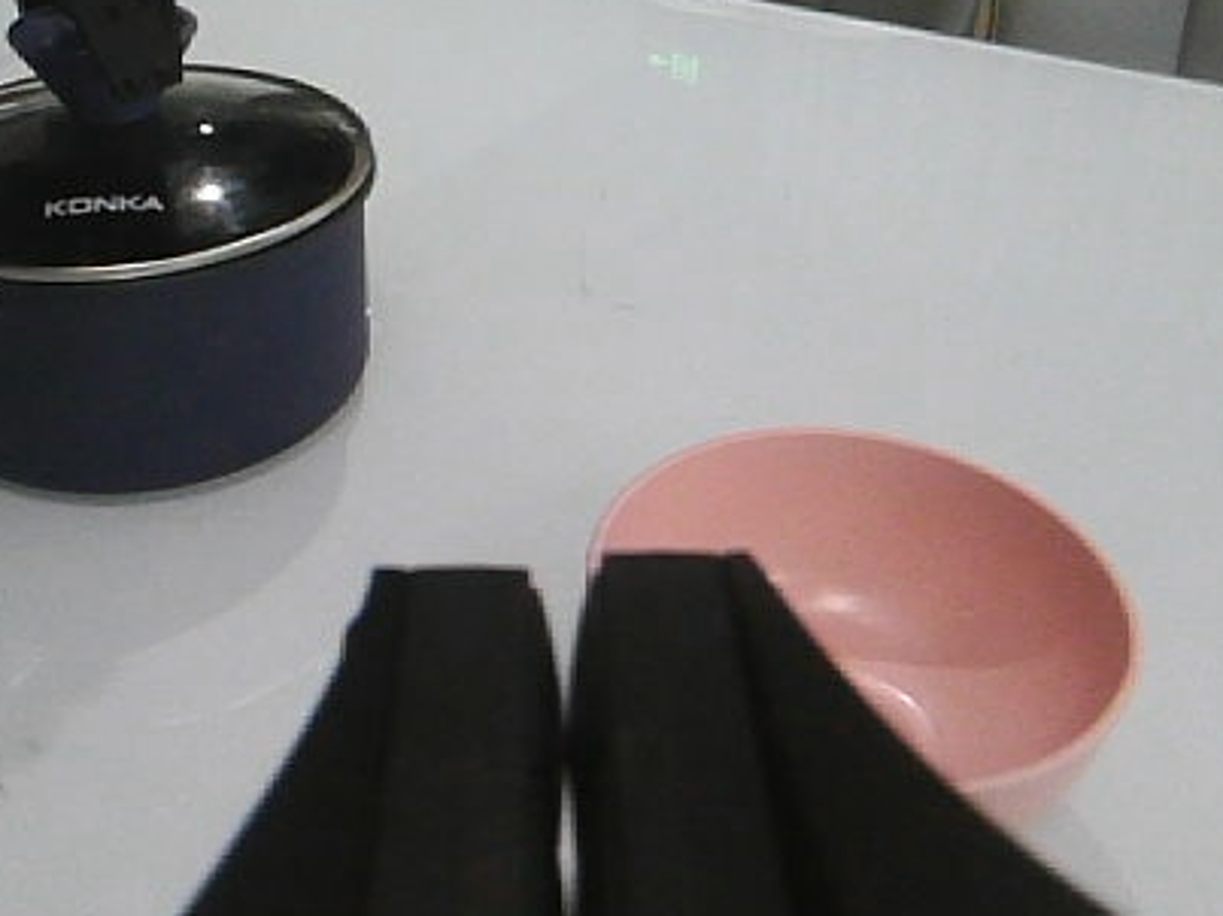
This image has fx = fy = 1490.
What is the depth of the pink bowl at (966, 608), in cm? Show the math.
True size ≈ 13.0 cm
Edges: (689, 449), (1111, 718)
Size in the image = √((1111 − 689)² + (718 − 449)²) = 500 px
Distance = focal length × true size / size in the image = 1490 × 13.0 / 500 = 38.7 cm
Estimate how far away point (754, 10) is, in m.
0.948
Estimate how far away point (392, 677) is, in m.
0.095
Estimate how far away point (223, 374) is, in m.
0.481
